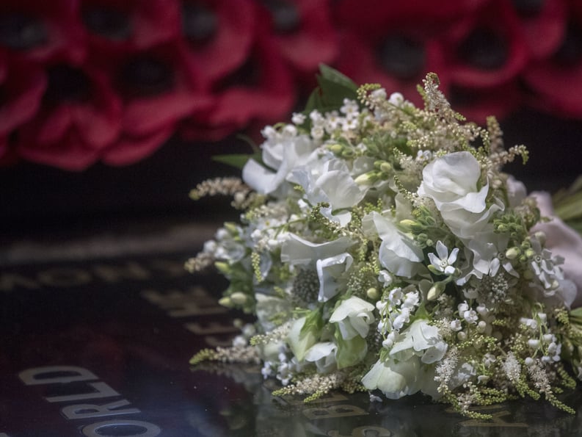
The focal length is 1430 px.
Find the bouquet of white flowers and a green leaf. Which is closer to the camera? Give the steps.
Bouquet of white flowers: pixel (409, 255), depth ≈ 66.7 cm
Green leaf: pixel (331, 90), depth ≈ 74.8 cm
Compare the depths: 66.7 < 74.8
Closer to the camera: bouquet of white flowers
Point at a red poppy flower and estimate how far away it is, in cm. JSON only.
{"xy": [211, 17], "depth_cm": 98.2}
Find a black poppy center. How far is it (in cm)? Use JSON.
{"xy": [146, 78], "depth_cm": 97.5}
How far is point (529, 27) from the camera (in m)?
1.02
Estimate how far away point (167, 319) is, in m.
0.82
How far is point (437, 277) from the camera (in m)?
0.69
